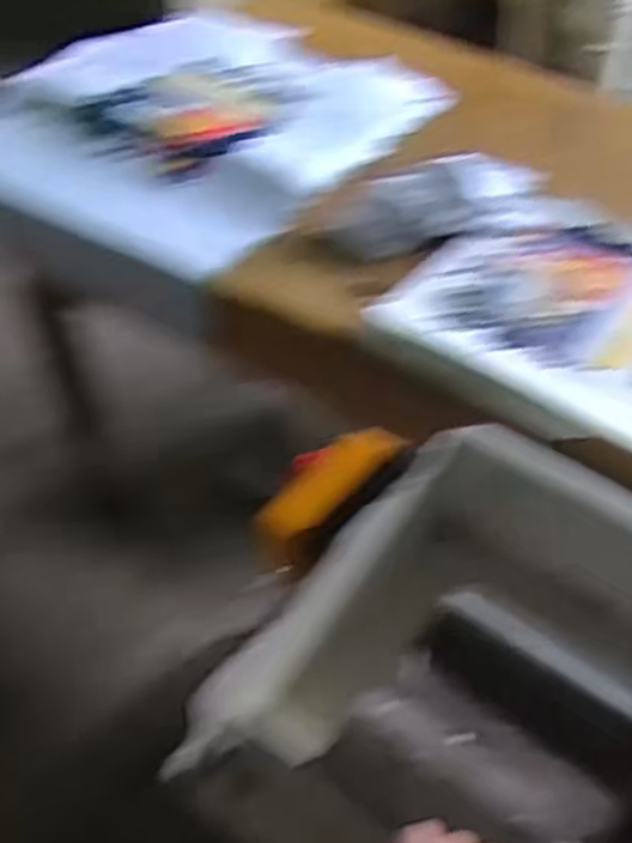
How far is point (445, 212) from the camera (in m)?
1.165
